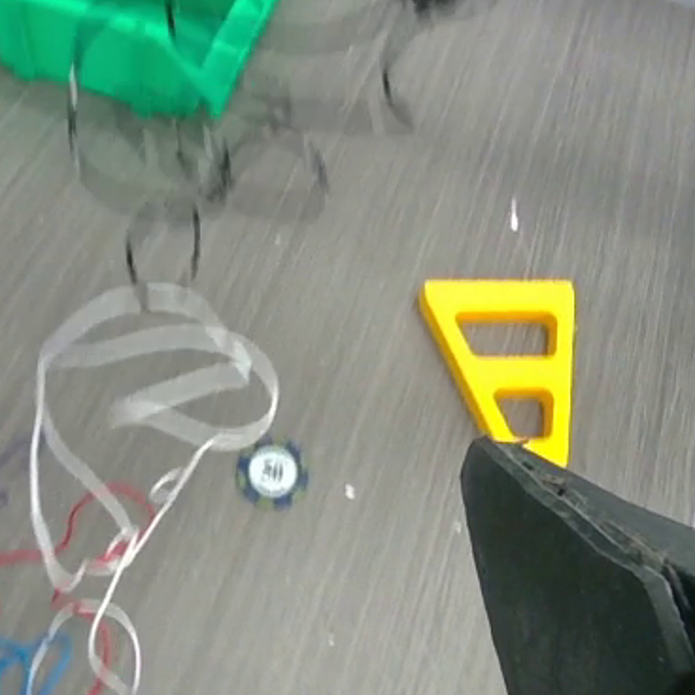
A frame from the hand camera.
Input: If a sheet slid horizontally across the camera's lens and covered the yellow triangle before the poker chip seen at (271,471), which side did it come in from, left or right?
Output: right
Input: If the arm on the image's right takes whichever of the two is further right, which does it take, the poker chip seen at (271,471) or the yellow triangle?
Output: the yellow triangle
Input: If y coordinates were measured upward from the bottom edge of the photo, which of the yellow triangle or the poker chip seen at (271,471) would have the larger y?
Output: the yellow triangle
